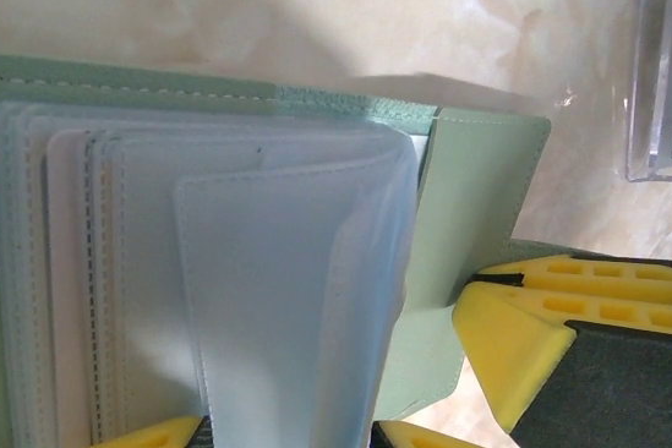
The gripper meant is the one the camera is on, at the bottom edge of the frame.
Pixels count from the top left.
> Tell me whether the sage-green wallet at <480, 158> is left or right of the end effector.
right
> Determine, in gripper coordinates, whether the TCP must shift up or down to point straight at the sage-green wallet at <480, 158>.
up
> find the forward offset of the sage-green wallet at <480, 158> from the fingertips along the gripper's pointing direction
6.6 cm
